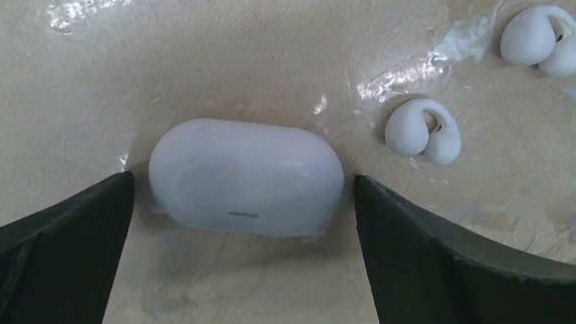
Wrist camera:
### Is the white charging case more than 0.8 in wide, edge to edge?
Yes

### What length does the white charging case have?
3 in

